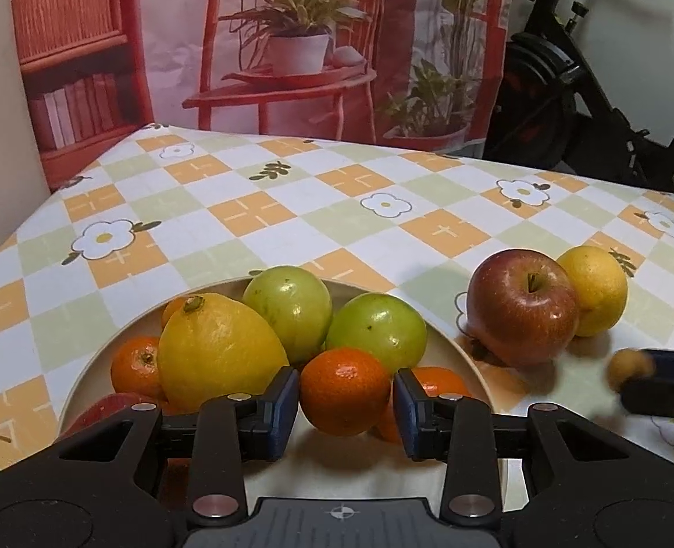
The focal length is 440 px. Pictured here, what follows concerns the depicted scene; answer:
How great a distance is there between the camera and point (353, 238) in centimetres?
32.7

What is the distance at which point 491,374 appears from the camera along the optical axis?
8.98 inches

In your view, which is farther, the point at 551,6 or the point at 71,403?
the point at 551,6

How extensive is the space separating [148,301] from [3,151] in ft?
2.786

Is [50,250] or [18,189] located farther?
[18,189]

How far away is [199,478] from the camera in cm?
6.6

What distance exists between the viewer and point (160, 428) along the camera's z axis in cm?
9.2

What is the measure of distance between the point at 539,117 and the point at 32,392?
55.96 inches

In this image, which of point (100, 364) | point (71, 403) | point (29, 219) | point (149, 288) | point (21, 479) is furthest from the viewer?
point (29, 219)

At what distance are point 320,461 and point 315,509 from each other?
129 mm

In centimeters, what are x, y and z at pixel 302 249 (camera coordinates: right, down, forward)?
(-2.5, -1.7, 31.3)

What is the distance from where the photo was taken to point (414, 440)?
0.343ft

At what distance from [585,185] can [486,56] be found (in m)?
0.859

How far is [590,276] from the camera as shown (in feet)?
0.737

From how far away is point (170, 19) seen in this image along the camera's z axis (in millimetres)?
607

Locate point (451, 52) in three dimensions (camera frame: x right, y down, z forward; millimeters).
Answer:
(305, -593, 1033)

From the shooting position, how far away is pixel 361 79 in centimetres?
92.2

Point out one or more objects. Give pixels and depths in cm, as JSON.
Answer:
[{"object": "filling bowl", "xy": [459, 358], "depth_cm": 20.3}, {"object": "mandarin", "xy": [345, 390], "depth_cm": 14.5}, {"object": "apple", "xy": [524, 314], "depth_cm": 20.1}]
